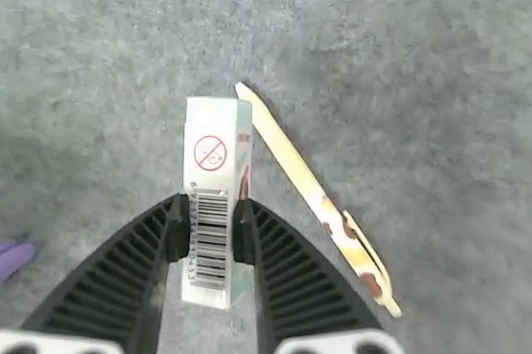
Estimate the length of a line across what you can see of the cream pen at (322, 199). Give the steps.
Physical span ≈ 14.5 cm
Edges: (240, 82), (402, 314)
Apparent span = √((402 − 240)² + (314 − 82)²) = 283 px
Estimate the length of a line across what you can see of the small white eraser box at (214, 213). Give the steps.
Physical span ≈ 6.5 cm
Edges: (211, 306), (220, 97)
Apparent span = √((220 − 211)² + (306 − 97)²) = 209 px
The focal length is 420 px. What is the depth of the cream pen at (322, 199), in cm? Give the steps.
Distance from the camera = focal length × physical span ÷ apparent span = 420 × 14.5 ÷ 283 = 21.5 cm
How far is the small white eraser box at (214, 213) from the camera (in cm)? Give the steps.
Distance from the camera = focal length × physical span ÷ apparent span = 420 × 6.5 ÷ 209 = 13.1 cm
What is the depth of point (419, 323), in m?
0.22
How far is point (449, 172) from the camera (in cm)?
22.7
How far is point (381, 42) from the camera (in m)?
0.23
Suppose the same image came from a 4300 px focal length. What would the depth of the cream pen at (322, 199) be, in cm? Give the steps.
Distance from the camera = focal length × physical span ÷ apparent span = 4300 × 14.5 ÷ 283 = 220.3 cm
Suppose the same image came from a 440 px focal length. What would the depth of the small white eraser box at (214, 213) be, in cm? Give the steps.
Distance from the camera = focal length × physical span ÷ apparent span = 440 × 6.5 ÷ 209 = 13.7 cm
